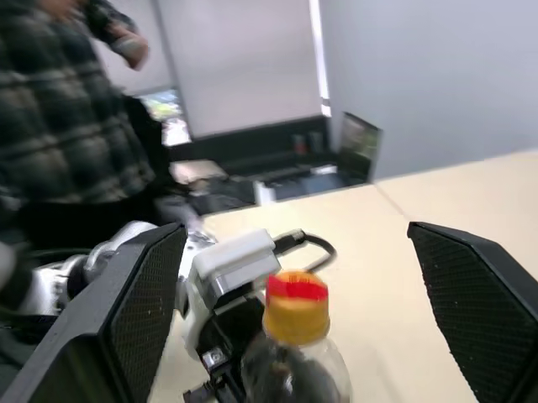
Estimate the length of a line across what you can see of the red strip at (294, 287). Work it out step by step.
Actual size ≈ 2.7 cm
Edge pixels: (266, 285), (327, 290)
Size in the image = √((327 − 266)² + (290 − 285)²) = 61 px
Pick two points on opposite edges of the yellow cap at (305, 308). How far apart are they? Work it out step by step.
Actual size ≈ 2.7 cm
Edge pixels: (266, 308), (328, 308)
Size in the image = 328 − 266 = 62 px
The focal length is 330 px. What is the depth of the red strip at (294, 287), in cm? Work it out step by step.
Distance = focal length × actual size ÷ size in the image = 330 × 2.7 ÷ 61 = 14.6 cm
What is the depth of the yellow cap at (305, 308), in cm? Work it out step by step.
Distance = focal length × actual size ÷ size in the image = 330 × 2.7 ÷ 62 = 14.4 cm
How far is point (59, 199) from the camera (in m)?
0.705
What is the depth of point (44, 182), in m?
0.685
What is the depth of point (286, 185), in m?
0.984
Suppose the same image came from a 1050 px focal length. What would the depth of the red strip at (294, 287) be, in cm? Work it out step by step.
Distance = focal length × actual size ÷ size in the image = 1050 × 2.7 ÷ 61 = 46.5 cm
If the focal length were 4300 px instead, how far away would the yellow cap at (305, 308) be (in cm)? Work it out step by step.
Distance = focal length × actual size ÷ size in the image = 4300 × 2.7 ÷ 62 = 187.3 cm
